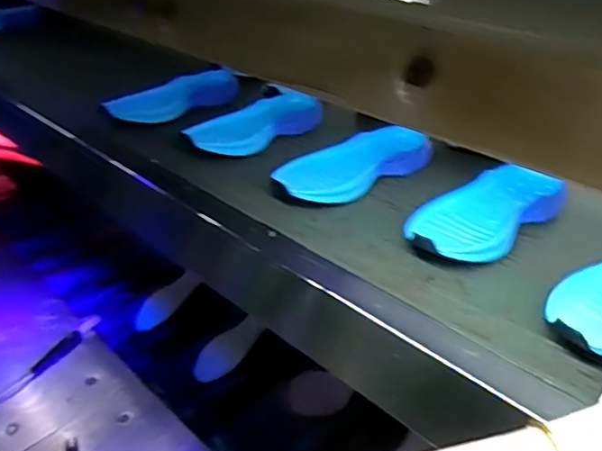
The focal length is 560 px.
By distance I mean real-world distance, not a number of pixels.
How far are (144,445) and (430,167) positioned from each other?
67.1 cm

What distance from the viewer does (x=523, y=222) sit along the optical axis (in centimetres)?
62.8

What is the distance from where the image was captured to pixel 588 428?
36.3cm

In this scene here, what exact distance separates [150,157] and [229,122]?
0.223 m

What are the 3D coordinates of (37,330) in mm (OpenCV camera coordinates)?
(-757, 301, 1611)

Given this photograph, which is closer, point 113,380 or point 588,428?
point 588,428

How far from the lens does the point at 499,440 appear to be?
361 mm

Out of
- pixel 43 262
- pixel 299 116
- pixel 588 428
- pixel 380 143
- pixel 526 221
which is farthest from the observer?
pixel 43 262

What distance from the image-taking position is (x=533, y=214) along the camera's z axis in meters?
0.631

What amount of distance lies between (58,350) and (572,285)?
0.865 meters

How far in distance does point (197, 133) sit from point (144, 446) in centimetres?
55.9

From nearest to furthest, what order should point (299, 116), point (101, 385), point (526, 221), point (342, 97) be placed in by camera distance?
1. point (342, 97)
2. point (526, 221)
3. point (299, 116)
4. point (101, 385)

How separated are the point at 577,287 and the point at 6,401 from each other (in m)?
0.889

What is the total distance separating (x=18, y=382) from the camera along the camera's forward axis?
0.974 m

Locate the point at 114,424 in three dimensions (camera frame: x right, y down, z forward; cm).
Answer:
(-31.0, 33.1, 94.3)

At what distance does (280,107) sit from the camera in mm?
823

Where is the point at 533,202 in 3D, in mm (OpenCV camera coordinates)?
(259, -27, 633)

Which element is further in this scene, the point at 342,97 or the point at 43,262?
the point at 43,262

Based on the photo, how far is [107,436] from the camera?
0.927m

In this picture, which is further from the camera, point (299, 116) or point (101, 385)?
point (101, 385)

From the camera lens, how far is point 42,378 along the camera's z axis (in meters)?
0.984

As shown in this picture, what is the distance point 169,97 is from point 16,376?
0.578 m

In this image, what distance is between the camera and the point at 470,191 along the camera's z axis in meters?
0.651
